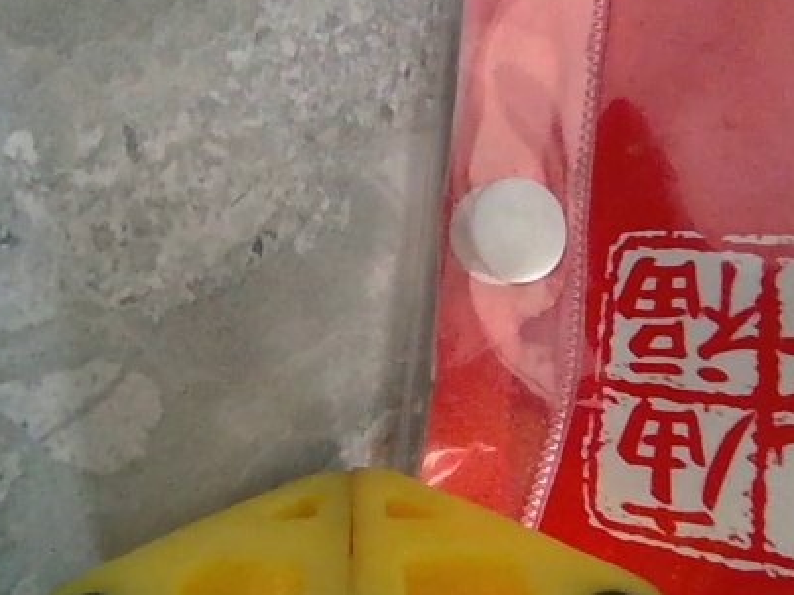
In the photo, the red pouch at pixel (759, 144) is found to the right of the gripper.
